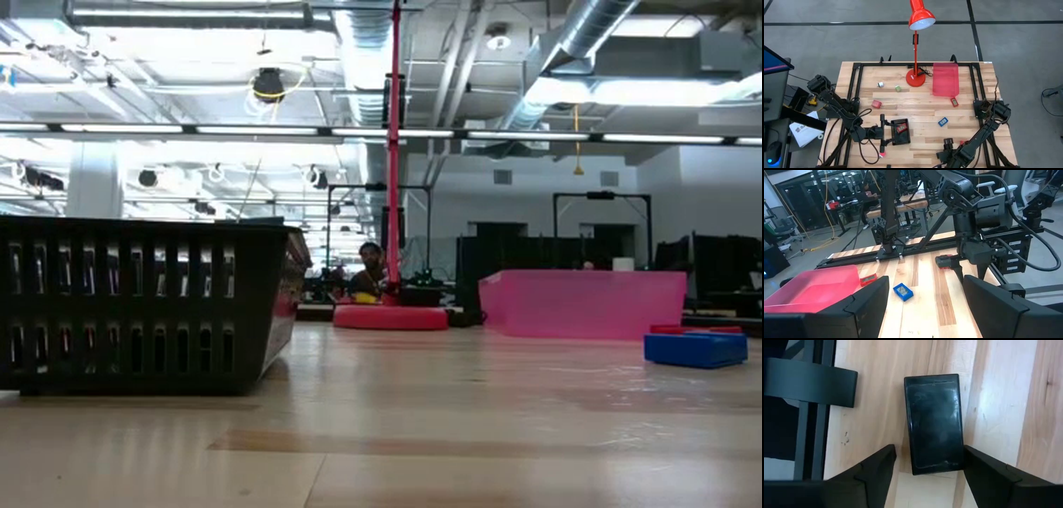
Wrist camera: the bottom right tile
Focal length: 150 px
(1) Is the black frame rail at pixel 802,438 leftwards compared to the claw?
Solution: yes
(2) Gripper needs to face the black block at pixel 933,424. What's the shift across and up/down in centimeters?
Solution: 0.1 cm right, then 2.5 cm up
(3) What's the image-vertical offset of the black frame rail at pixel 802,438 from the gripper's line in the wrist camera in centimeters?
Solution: 1.2 cm up
